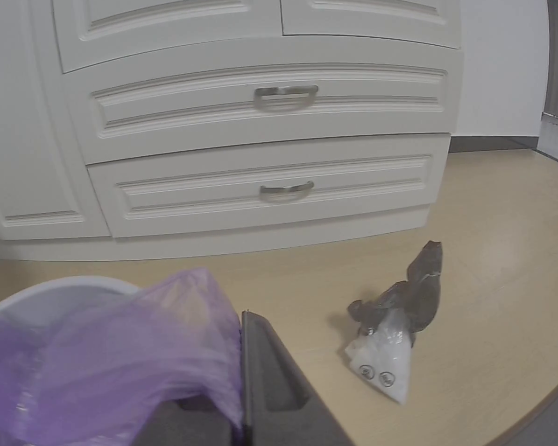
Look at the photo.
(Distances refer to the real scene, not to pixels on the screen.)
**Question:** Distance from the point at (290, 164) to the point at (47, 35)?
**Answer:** 52.7 centimeters.

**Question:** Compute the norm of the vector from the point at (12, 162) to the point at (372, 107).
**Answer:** 77.8 centimeters.

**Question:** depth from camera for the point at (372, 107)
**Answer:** 42.0 centimeters.

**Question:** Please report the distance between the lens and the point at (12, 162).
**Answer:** 32.0 centimeters.

